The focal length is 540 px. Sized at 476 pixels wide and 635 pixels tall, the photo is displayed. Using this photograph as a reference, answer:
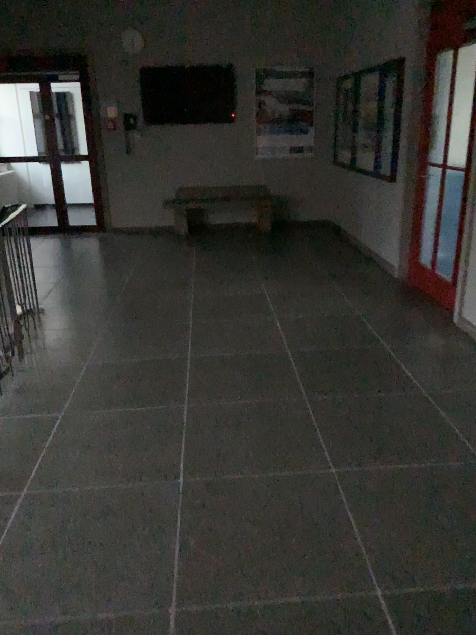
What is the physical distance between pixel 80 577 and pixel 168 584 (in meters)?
0.32

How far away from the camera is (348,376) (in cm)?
329

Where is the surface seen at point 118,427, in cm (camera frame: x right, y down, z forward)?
(-63, 58, 284)

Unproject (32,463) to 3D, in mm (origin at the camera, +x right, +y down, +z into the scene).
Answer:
(-983, 695, 2577)

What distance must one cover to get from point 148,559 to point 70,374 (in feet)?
5.70

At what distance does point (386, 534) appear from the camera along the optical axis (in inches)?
80.8

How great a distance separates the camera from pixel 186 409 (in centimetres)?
299

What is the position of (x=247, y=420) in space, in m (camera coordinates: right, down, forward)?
(0.05, 0.55, 2.87)

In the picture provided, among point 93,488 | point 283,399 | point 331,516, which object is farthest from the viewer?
point 283,399

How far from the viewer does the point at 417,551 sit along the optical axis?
6.45 feet

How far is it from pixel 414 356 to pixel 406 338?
299mm

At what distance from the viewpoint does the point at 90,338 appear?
4.01 m

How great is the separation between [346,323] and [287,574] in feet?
8.05

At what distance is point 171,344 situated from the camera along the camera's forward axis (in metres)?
3.87

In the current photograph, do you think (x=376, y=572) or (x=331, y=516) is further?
(x=331, y=516)

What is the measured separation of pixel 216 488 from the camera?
7.69 feet

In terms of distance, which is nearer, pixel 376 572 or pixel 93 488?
pixel 376 572

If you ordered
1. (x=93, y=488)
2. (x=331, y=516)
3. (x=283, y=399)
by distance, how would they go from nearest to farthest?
(x=331, y=516) → (x=93, y=488) → (x=283, y=399)

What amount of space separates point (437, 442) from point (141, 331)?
2.33 metres

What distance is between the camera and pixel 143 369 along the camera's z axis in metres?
3.50

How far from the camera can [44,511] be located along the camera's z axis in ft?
7.36

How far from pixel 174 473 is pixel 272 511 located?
510 millimetres
